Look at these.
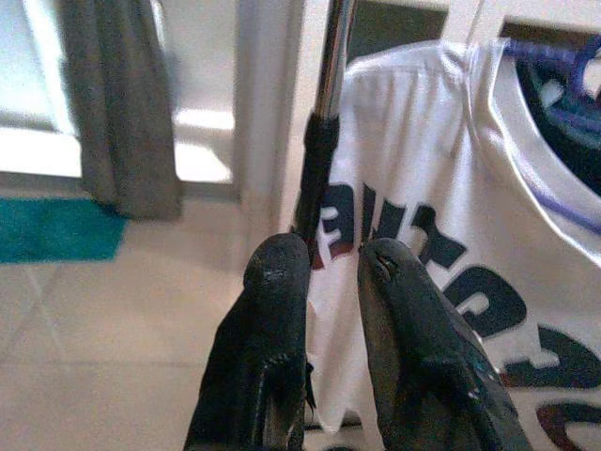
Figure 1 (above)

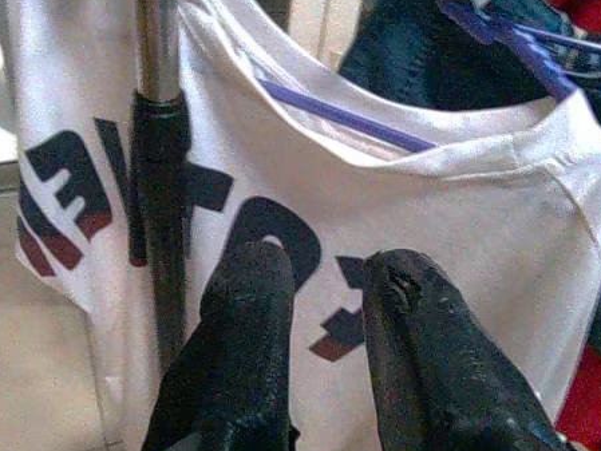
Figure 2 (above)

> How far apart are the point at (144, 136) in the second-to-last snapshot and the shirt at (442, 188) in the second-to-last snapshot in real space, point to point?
Estimated: 95.4 cm.
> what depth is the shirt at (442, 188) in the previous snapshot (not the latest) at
Approximately 31.8 cm.
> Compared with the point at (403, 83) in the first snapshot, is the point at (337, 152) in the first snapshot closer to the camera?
no
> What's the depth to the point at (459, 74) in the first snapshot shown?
About 29.3 cm.
